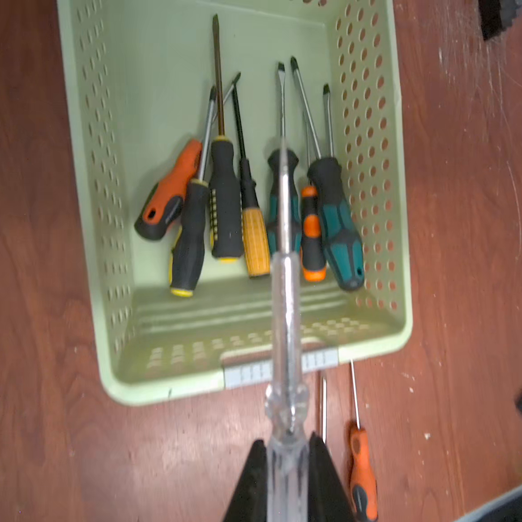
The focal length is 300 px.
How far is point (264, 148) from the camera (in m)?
0.28
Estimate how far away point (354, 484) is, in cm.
29.6
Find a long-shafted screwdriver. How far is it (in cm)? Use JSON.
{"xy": [342, 241], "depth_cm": 24.6}
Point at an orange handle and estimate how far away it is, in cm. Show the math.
Position in the image: (163, 206)
Edge pixels: (147, 238), (197, 140)
Span in the image = sqrt((197 - 147)^2 + (238 - 140)^2) = 110 px
Actual span: about 8.4 cm
Depth = focal length * actual span / span in the image = 300 * 8.4 / 110 = 22.9 cm
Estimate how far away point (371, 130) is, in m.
0.26
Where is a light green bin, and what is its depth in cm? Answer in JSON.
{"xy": [175, 348], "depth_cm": 21.7}
